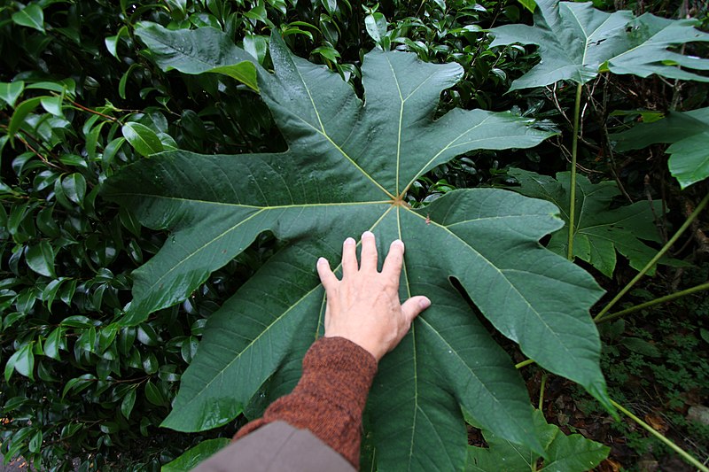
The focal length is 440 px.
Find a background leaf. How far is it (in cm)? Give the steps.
Pixel: (596, 220)
Edges: (510, 171), (669, 261)
Apparent size = sqrt((669 - 510)^2 + (261 - 171)^2) = 183 px
True size: about 41.1 cm
Depth = focal length * true size / apparent size = 440 * 41.1 / 183 = 98.8 cm
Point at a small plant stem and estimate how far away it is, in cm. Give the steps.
Pixel: (573, 166)
Edges: (570, 259), (579, 85)
Apparent size = sqrt((579 - 570)^2 + (259 - 85)^2) = 174 px
True size: about 32.0 cm
Depth = focal length * true size / apparent size = 440 * 32.0 / 174 = 80.9 cm
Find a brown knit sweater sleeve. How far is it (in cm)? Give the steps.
Pixel: (328, 396)
Edges: (305, 428), (360, 348)
Apparent size = sqrt((360 - 305)^2 + (428 - 348)^2) = 97 px
True size: about 10.5 cm
Depth = focal length * true size / apparent size = 440 * 10.5 / 97 = 47.6 cm
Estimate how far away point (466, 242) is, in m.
0.628
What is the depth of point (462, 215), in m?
0.645
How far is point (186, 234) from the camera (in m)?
0.626
